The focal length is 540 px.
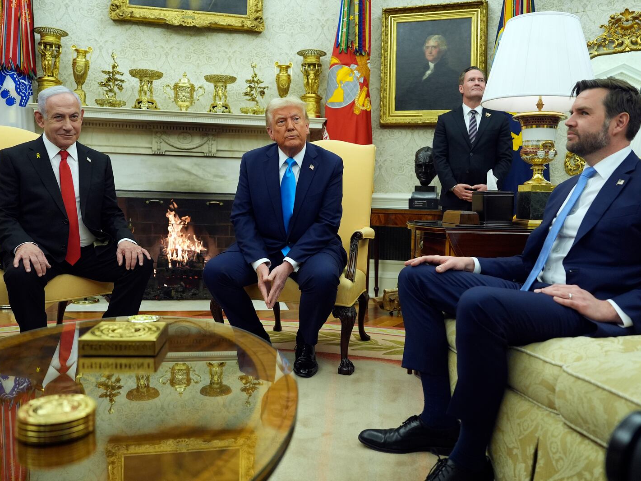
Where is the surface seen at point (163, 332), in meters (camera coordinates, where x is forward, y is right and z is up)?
(1.72, -0.50, -0.29)

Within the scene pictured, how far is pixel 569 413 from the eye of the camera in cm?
129

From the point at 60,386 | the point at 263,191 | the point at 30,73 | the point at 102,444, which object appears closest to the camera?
the point at 102,444

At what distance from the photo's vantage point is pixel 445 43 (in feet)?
15.8

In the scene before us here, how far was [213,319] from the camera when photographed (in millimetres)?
3595

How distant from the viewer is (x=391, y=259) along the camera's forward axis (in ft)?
17.1

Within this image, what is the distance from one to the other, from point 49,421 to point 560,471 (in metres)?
1.15

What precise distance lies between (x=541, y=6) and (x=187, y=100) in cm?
319

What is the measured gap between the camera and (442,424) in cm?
188

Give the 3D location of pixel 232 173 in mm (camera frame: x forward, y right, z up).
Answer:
(4798, -775, 593)

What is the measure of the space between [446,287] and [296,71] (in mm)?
3552

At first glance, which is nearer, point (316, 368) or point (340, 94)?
point (316, 368)

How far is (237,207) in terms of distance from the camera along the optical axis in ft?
9.74

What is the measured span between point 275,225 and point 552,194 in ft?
4.55

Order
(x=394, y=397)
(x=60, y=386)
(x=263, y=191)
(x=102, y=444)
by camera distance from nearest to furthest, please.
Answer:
(x=102, y=444) → (x=60, y=386) → (x=394, y=397) → (x=263, y=191)

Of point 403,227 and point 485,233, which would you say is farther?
point 403,227

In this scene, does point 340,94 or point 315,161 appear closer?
point 315,161

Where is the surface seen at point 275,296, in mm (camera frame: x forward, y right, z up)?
(2616, -216, -269)

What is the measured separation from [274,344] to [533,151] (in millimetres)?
1784

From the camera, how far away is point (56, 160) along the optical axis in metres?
2.79

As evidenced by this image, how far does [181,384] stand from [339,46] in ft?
12.9

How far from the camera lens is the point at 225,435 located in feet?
3.55

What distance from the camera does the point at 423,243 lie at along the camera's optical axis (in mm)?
2995
